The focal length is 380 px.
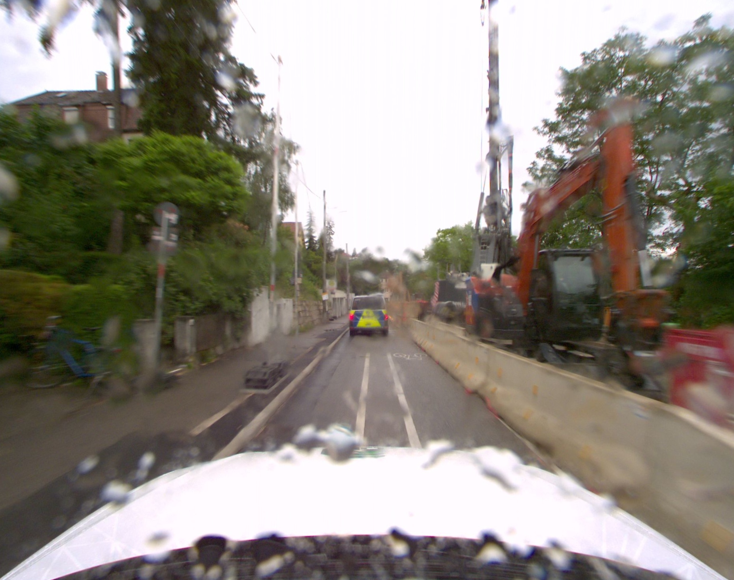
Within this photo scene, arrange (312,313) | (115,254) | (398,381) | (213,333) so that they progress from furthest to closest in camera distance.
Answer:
(312,313)
(115,254)
(213,333)
(398,381)

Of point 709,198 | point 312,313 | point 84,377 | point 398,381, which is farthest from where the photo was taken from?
point 312,313

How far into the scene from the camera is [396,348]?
12.8 m

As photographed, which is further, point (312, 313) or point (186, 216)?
point (312, 313)

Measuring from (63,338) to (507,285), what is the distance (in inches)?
334

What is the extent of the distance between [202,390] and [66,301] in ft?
8.96

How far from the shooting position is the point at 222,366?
8250mm

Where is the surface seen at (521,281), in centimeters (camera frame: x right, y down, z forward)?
(330, -16, 852)

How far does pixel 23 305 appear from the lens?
6.21m

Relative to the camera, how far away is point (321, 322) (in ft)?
93.0

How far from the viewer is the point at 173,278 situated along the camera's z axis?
27.1ft

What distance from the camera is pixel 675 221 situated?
1493 cm

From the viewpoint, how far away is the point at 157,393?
5.80m

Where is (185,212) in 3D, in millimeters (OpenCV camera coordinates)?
(-4530, -1894, 9317)

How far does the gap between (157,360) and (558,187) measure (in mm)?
7393

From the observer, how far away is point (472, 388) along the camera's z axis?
21.9ft

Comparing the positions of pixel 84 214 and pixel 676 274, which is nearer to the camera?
pixel 84 214

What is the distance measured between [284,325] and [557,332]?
11685 mm

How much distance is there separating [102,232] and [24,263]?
2.29 metres

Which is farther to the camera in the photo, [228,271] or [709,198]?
[709,198]

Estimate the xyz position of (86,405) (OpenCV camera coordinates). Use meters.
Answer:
(-3.88, 1.58, 5.04)

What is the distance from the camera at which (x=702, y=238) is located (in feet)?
42.9

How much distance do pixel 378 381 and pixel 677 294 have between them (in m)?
15.6
